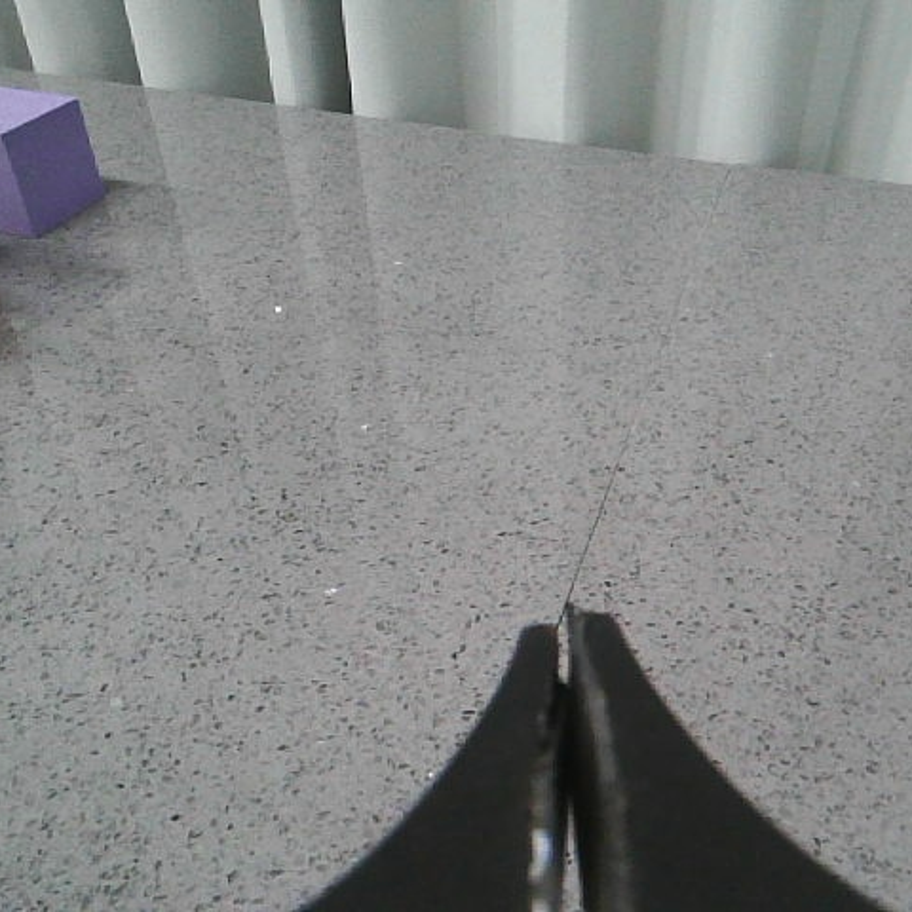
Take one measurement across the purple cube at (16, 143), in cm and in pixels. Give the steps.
Physical size ~ 8.7 cm
Opposite edges: (0, 87), (44, 233)
Size in pixels = sqrt((44 - 0)**2 + (233 - 87)**2) = 152 px
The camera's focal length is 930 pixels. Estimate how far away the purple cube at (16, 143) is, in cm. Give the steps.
Depth = focal length * physical size / size in pixels = 930 * 8.7 / 152 = 53.2 cm
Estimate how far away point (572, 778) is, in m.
0.09
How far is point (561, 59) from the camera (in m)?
0.62
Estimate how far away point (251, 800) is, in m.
0.26
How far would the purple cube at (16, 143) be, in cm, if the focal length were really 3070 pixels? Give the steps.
Depth = focal length * physical size / size in pixels = 3070 * 8.7 / 152 = 175.7 cm
